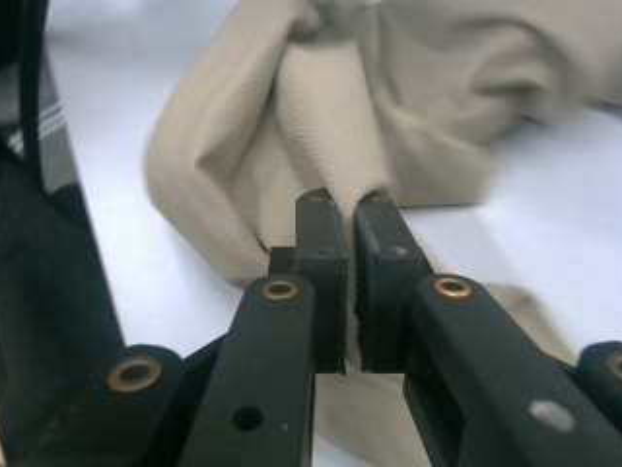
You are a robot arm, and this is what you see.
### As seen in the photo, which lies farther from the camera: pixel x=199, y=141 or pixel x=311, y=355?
Pixel x=199, y=141 lies farther out.

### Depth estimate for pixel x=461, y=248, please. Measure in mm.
Depth: 144 mm.

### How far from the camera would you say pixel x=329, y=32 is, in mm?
Close to 136 mm.

